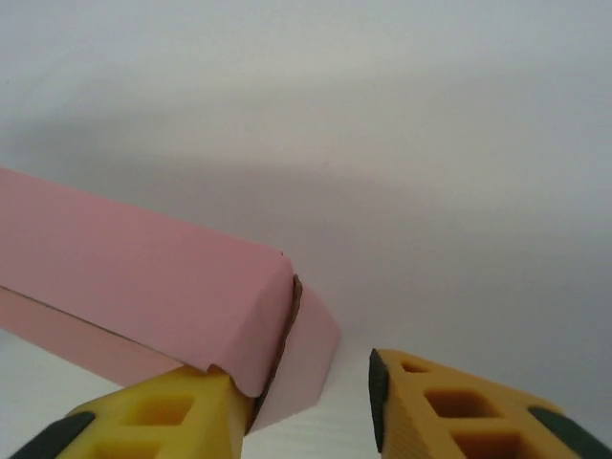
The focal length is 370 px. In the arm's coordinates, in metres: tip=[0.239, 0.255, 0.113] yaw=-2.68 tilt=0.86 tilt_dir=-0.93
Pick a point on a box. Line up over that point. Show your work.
Box: at (143, 277)
Going straight down, the gripper lands at: (351, 374)
Gap right in the image ~ -0.039 m
Gap up in the image ~ 0.021 m
Image right, in the arm's axes = (cos(yaw), sin(yaw)) = (cos(-2.68), sin(-2.68)) = (-0.895, -0.445)
Image up, in the arm's axes = (-sin(yaw), cos(yaw)) = (0.445, -0.895)
Move = gap right * image right + gap up * image up = -0.039 * (-0.895, -0.445) + 0.021 * (0.445, -0.895) = (0.044, -0.001) m
New position = tip + move = (0.239, 0.255) + (0.044, -0.001) = (0.283, 0.254) m
Distance to move = sqrt(0.044**2 + (-0.001)**2) = 0.044 m
Lined up to begin with (within 0.02 m)? 0.044 >= 0.02, so no
